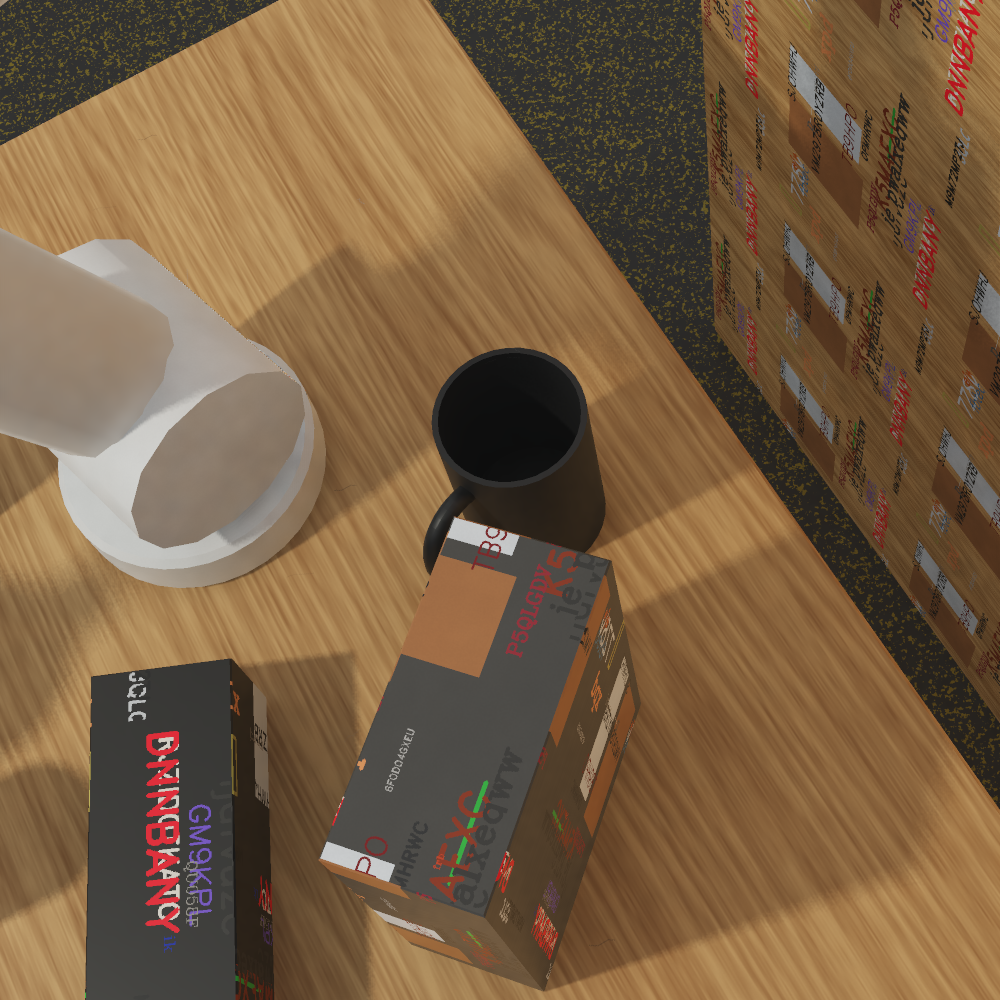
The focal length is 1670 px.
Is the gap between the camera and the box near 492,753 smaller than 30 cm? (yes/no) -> No
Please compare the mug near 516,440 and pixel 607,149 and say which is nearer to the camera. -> mug near 516,440
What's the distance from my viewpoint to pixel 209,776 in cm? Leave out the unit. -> 78.2
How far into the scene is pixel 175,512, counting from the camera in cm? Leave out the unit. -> 81.7
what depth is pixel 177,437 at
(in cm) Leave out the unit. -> 77.7
